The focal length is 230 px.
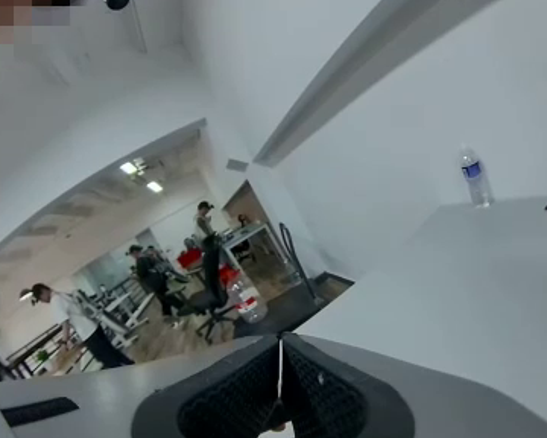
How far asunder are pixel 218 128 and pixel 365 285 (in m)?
1.760

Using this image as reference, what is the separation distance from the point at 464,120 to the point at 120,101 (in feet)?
7.651

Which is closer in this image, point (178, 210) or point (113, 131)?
point (113, 131)

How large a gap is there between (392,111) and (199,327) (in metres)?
2.751

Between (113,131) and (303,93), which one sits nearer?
(303,93)

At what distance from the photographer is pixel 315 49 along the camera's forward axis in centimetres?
70.7

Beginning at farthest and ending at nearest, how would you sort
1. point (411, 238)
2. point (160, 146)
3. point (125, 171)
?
1. point (125, 171)
2. point (160, 146)
3. point (411, 238)

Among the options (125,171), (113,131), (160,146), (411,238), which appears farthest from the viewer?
(125,171)

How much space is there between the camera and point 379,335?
414mm

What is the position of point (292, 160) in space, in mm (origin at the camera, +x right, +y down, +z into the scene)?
(137, -422, 1619)

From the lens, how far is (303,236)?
82.55 inches

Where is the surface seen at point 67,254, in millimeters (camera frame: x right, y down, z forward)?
(-3847, 652, 3409)

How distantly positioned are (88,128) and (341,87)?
6.610 ft

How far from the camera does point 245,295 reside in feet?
5.828

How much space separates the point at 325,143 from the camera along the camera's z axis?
1.197m

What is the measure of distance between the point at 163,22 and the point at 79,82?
0.937 meters

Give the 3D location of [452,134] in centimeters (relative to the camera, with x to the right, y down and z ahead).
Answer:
(56.3, -26.9, 59.6)

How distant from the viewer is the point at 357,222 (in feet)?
4.393

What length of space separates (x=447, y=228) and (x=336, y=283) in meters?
1.498

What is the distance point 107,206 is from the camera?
3679mm

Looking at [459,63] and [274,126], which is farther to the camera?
[274,126]

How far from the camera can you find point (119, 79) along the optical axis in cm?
165.9

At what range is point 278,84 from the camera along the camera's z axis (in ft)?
3.328
